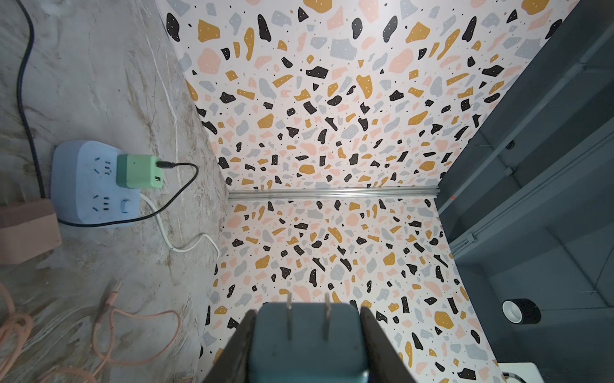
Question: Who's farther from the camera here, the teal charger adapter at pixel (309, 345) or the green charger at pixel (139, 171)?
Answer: the green charger

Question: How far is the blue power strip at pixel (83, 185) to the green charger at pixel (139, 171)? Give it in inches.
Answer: 2.2 in

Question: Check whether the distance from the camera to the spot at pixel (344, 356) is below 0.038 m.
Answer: no

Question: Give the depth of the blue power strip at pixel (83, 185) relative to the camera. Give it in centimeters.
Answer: 23.7 cm

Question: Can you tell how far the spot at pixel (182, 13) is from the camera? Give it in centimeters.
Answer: 46.6 cm

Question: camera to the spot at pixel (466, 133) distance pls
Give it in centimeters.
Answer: 78.4 cm

